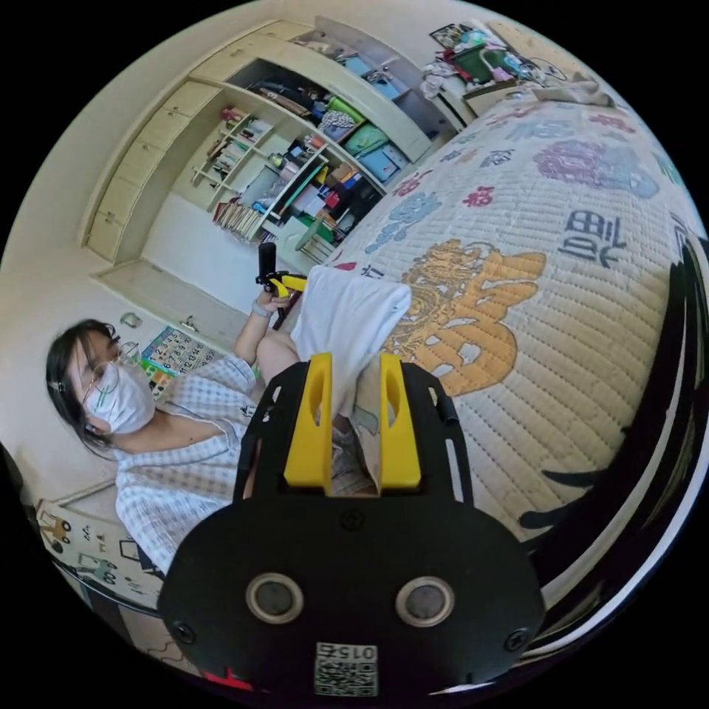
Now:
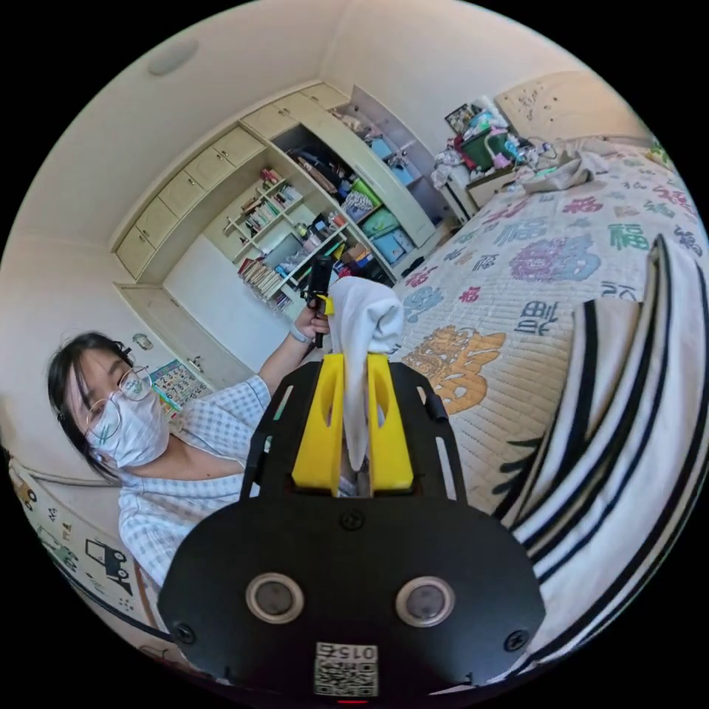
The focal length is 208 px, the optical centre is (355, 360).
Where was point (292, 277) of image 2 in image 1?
[272, 211]
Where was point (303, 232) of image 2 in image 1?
[279, 162]
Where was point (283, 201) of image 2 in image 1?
[251, 135]
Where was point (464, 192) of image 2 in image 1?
[460, 102]
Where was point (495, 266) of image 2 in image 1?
[513, 161]
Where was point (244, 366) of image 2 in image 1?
[240, 313]
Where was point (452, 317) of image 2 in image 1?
[454, 228]
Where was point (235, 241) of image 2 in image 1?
[205, 189]
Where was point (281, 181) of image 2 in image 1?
[245, 117]
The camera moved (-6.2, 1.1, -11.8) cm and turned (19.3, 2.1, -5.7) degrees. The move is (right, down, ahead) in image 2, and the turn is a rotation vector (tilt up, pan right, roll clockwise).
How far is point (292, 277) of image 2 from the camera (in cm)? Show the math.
Same point in image 1: (272, 211)
Lens distortion: too large to triangulate
Depth ≈ 209.7 cm
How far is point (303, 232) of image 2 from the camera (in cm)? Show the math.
Same point in image 1: (279, 162)
Lens distortion: too large to triangulate
Depth ≈ 219.9 cm
